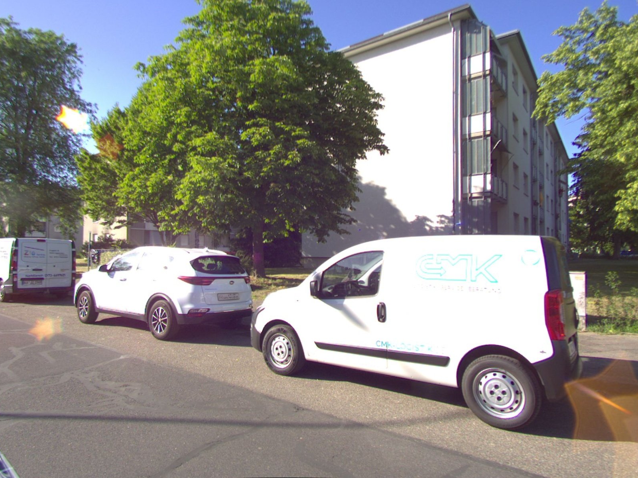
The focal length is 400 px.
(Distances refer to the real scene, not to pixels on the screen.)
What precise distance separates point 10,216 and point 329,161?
92.6 feet

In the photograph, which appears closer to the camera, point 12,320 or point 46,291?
point 12,320

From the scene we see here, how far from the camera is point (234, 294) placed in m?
7.17

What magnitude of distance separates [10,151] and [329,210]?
2918 cm

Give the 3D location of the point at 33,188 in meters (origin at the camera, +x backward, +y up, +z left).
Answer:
(-30.95, 4.07, 23.44)

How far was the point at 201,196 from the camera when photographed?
37.9 feet

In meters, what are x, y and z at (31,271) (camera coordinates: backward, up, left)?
(-11.31, -0.95, 8.61)

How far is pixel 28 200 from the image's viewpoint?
32.6 metres

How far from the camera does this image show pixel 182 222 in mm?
13186

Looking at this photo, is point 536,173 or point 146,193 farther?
point 536,173

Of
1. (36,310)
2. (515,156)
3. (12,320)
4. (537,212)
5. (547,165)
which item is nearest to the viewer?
(12,320)

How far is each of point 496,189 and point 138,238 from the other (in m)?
39.5

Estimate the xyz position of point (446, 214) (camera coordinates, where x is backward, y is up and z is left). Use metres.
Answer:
(-18.97, 1.09, -5.86)

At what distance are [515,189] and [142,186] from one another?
1911 cm

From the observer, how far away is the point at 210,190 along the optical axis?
11.4 m

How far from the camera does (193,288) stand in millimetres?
6616

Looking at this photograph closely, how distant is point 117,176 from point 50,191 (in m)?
18.2

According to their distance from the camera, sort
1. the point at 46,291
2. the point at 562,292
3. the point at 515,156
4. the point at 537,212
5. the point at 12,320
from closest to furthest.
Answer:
the point at 562,292, the point at 12,320, the point at 46,291, the point at 515,156, the point at 537,212

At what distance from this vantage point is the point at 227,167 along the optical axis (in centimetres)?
1124

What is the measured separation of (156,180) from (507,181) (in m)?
17.1

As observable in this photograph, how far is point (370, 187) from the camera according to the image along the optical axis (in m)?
21.0

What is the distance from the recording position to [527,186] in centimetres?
2644

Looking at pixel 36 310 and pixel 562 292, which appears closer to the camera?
pixel 562 292
